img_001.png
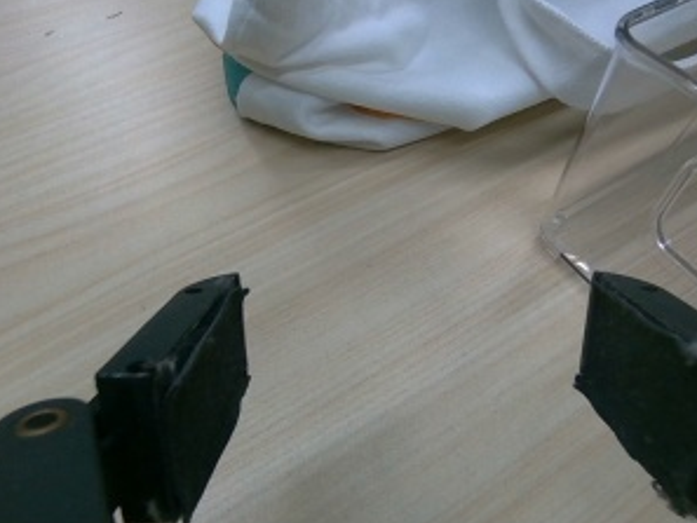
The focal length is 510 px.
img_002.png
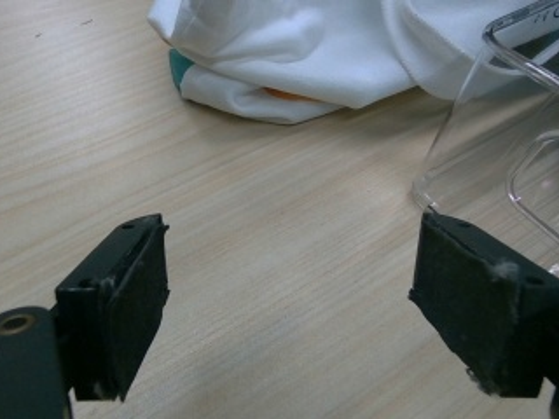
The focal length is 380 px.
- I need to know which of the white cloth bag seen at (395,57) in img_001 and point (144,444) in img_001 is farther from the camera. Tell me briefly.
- The white cloth bag seen at (395,57) in img_001 is deeper.
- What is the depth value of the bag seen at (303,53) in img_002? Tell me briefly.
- The bag seen at (303,53) in img_002 sits about 19.0 cm away.
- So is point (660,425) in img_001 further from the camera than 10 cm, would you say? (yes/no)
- No.
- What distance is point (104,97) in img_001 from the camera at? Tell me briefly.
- It's roughly 23.6 cm from the lens.
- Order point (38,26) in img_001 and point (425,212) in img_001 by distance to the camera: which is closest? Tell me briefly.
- Point (425,212) in img_001 is closer.
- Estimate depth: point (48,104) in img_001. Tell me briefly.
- Somewhere near 23.3 cm.
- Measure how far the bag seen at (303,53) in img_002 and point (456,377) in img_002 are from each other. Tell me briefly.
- It's about 15.7 cm.
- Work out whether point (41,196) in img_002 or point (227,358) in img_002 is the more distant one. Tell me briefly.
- Looks like point (41,196) in img_002.
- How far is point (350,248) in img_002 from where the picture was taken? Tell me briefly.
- It's about 16.5 cm away.
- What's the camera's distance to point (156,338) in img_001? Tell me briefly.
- Estimated at 7.6 cm.
